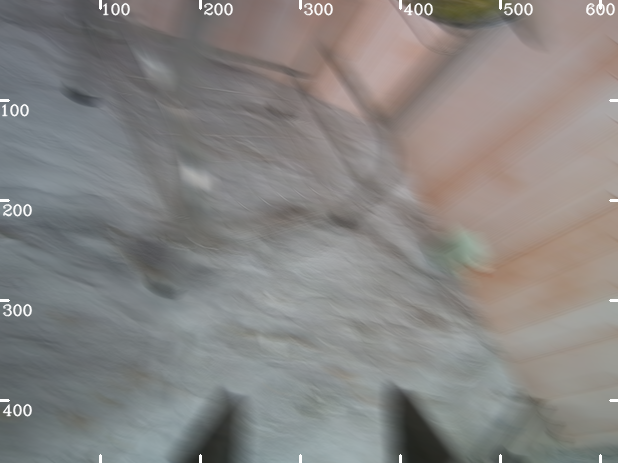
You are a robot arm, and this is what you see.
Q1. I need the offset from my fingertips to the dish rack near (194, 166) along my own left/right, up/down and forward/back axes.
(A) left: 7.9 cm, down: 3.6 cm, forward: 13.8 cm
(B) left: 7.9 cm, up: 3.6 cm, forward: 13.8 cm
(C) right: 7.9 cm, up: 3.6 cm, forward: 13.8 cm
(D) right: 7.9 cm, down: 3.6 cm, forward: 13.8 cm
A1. B

